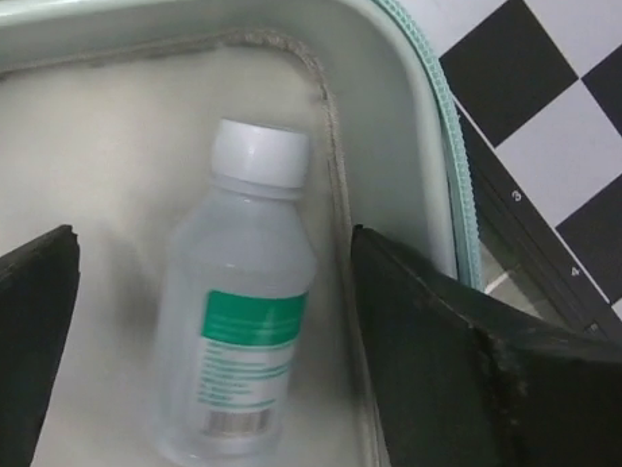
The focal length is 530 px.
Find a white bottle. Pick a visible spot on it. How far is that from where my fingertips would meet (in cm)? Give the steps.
Where the fingertips would meet: at (214, 239), depth ≈ 14.9 cm
White bottle: at (242, 261), depth ≈ 14.3 cm
Ahead = object depth - fingertip depth = 14.3 - 14.9 = -0.6 cm
Right of the fingertips ≈ 0.8 cm
Down from the fingertips ≈ 0.5 cm
Straight-line distance = √(ahead² + right² + down²) = √((-0.6)² + 0.8² + 0.5²) = 1.1 cm
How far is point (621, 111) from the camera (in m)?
0.167
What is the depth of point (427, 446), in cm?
9.1
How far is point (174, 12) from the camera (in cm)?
11.8
